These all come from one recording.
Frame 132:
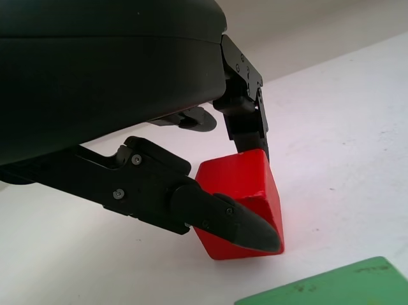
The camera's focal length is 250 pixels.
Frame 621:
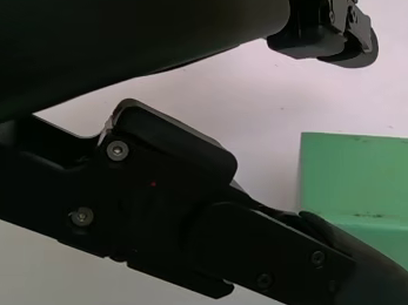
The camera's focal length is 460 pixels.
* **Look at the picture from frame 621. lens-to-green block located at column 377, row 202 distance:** 142 mm
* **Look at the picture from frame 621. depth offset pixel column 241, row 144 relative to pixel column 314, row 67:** -46 mm
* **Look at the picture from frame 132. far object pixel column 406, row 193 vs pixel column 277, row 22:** pixel column 277, row 22
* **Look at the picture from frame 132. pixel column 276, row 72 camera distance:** 509 mm
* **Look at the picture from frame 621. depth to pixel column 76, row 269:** 192 mm
